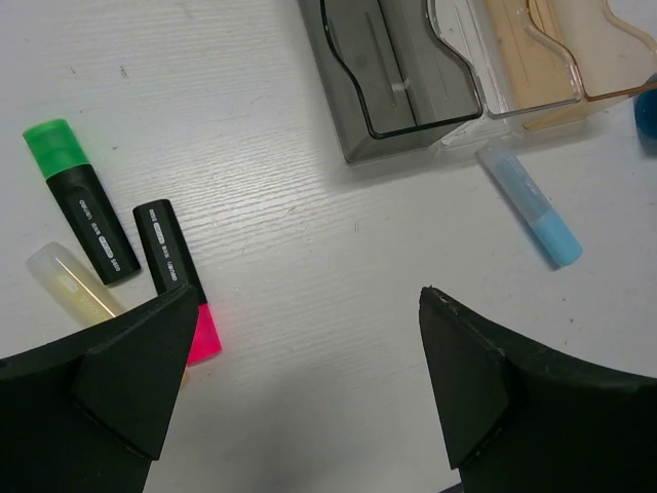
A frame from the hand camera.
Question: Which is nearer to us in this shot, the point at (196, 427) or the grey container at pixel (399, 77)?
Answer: the point at (196, 427)

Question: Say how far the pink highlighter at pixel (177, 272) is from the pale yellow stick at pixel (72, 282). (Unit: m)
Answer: about 0.061 m

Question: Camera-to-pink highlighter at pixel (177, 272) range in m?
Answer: about 0.252 m

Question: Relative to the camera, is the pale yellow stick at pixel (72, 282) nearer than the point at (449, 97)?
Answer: yep

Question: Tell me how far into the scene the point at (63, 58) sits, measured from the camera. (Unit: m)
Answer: about 0.262 m

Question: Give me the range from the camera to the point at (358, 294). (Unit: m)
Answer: about 0.292 m

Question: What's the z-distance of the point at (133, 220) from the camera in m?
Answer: about 0.263 m

